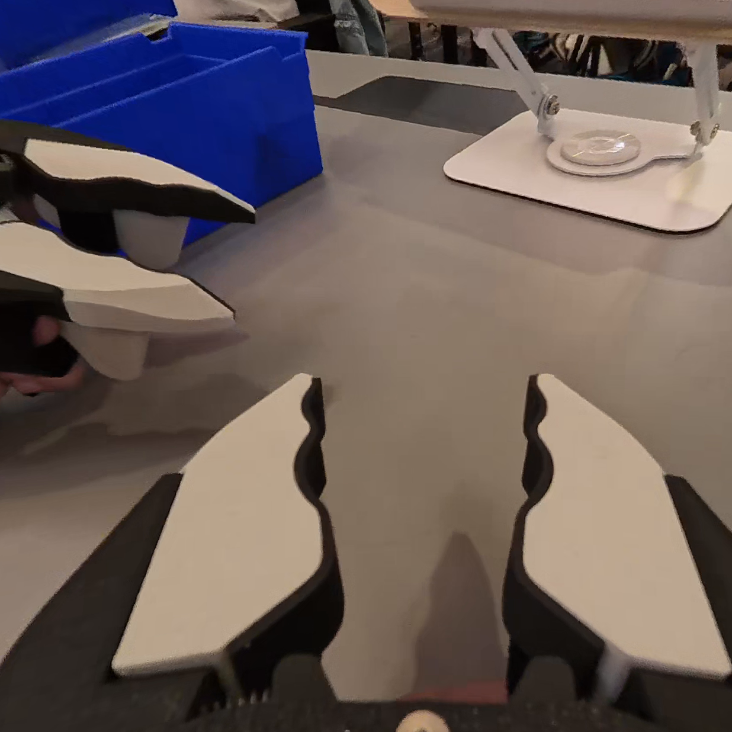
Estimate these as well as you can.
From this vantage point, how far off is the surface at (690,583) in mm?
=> 61
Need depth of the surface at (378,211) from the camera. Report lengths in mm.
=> 402
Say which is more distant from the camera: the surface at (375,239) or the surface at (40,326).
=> surface at (375,239)
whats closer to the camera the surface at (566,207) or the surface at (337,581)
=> surface at (337,581)
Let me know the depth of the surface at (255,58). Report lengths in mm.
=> 384
